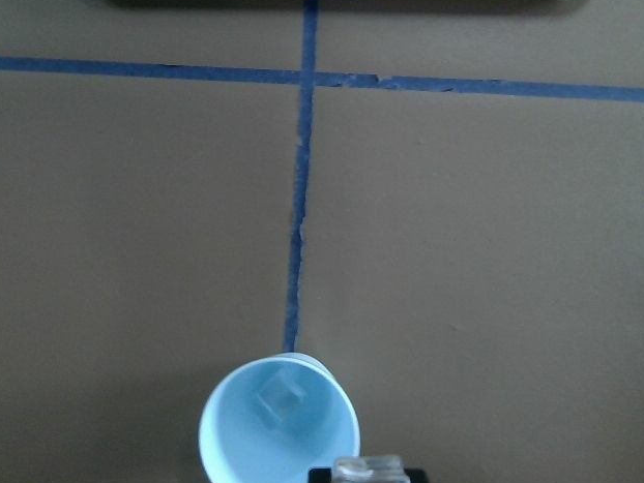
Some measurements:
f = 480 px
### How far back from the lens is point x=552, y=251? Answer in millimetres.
318 mm

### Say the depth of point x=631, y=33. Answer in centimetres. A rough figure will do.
33 cm

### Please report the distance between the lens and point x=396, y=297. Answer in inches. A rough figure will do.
13 in

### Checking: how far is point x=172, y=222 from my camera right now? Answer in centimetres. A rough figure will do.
33 cm

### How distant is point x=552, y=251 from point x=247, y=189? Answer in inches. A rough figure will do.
8 in

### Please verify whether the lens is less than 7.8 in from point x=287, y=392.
no

